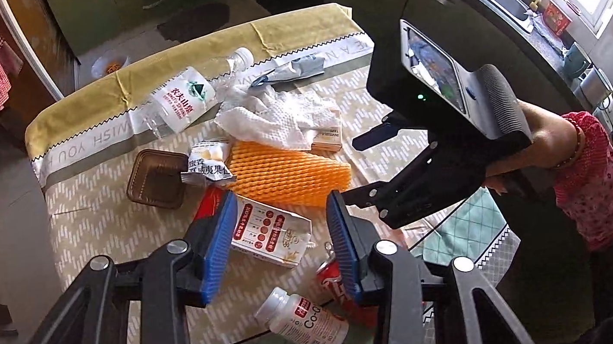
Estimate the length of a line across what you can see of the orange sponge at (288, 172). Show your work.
True size ≈ 6.1 cm
Endpoints: (283, 202), (293, 150)
Apparent size = √((293 − 283)² + (202 − 150)²) = 53 px
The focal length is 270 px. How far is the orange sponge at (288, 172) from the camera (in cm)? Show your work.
Depth = focal length × true size / apparent size = 270 × 6.1 / 53 = 31.1 cm
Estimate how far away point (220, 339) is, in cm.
20.8
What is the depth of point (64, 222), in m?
0.25
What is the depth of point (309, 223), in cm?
25.2
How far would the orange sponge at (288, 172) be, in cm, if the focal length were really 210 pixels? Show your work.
Depth = focal length × true size / apparent size = 210 × 6.1 / 53 = 24.2 cm
